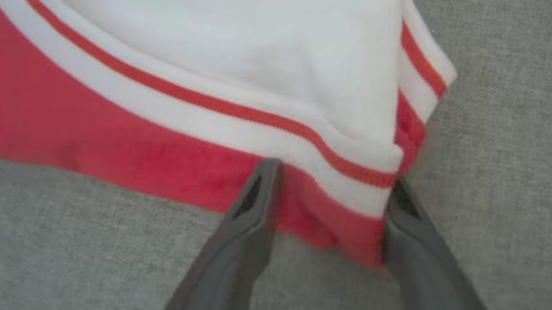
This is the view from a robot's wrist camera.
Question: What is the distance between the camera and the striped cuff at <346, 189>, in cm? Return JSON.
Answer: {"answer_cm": 10}

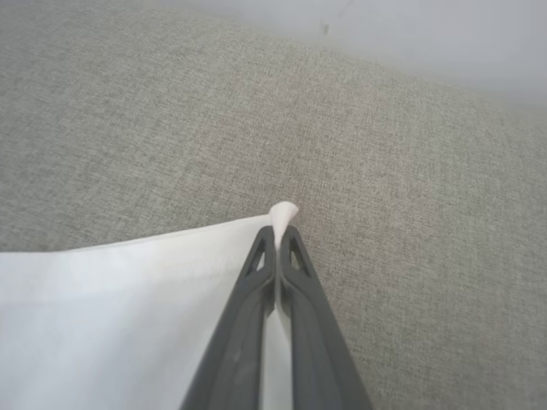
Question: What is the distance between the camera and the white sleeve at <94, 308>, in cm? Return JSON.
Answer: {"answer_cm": 10}

